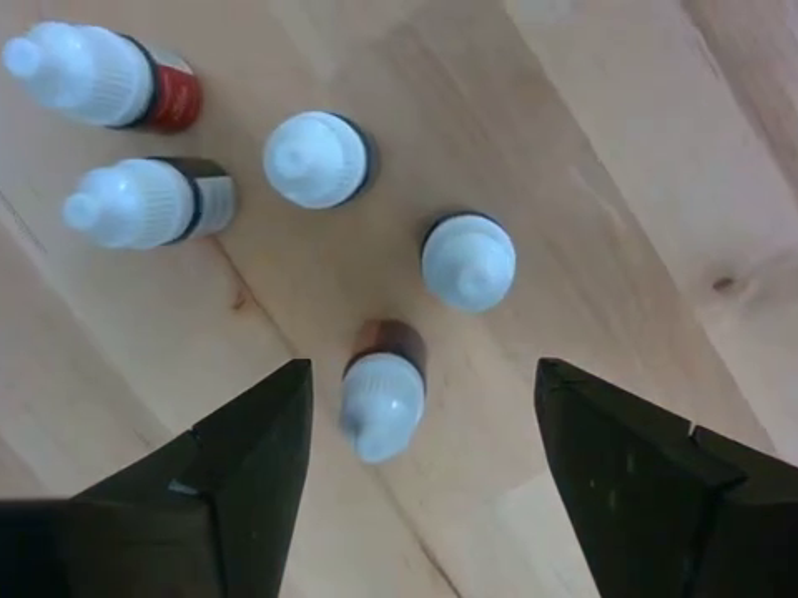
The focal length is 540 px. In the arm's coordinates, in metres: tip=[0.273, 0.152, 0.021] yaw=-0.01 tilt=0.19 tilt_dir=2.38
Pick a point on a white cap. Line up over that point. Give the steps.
White cap: at (471, 254)
Spot straight below the gripper: (436, 391)
Offset right in the image ≈ 0.005 m
Offset up in the image ≈ 0.029 m
Image right, in the arm's axes = (cos(yaw), sin(yaw)) = (cos(-0.01), sin(-0.01)) = (1.000, -0.010)
Image up, in the arm's axes = (-sin(yaw), cos(yaw)) = (0.010, 1.000)
Move = offset right × image right + offset up × image up = 0.005 × (1.000, -0.010) + 0.029 × (0.010, 1.000) = (0.005, 0.029) m
Goal = tip + move = (0.273, 0.152) + (0.005, 0.029) = (0.278, 0.181) m
Length of the move = √(0.005² + 0.029²) = 0.029 m
Lined up before moving (within 0.02 m)? 0.029 ≥ 0.02, so no
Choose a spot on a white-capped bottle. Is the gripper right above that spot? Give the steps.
White-capped bottle: at (118, 83)
Spot straight below the gripper: (436, 391)
Offset right in the image ≈ -0.060 m
Offset up in the image ≈ 0.058 m
Image right, in the arm's axes = (cos(yaw), sin(yaw)) = (cos(-0.01), sin(-0.01)) = (1.000, -0.010)
Image up, in the arm's axes = (-sin(yaw), cos(yaw)) = (0.010, 1.000)
Move = offset right × image right + offset up × image up = -0.060 × (1.000, -0.010) + 0.058 × (0.010, 1.000) = (-0.059, 0.059) m
Goal = tip + move = (0.273, 0.152) + (-0.059, 0.059) = (0.214, 0.211) m
Length of the move = √((-0.059)² + 0.059²) = 0.083 m
Lined up (within 0.02 m)? 0.083 ≥ 0.02, so no
